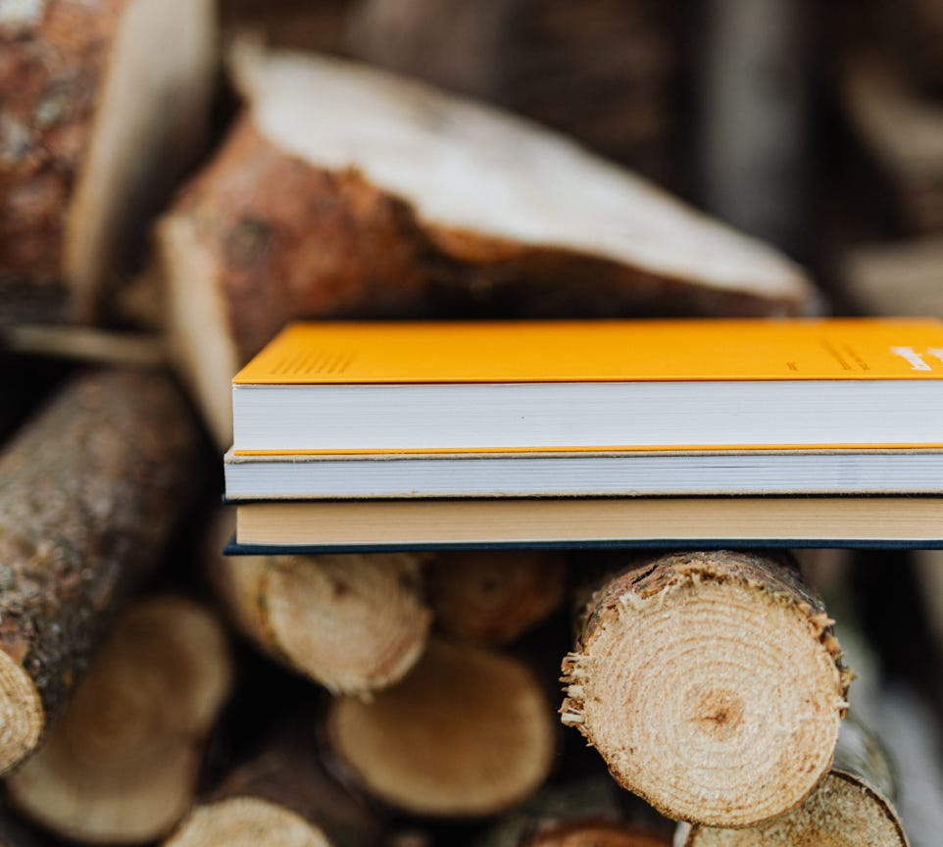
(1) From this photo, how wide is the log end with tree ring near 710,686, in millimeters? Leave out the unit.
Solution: 85
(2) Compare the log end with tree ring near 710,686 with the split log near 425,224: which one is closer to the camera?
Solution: log end with tree ring
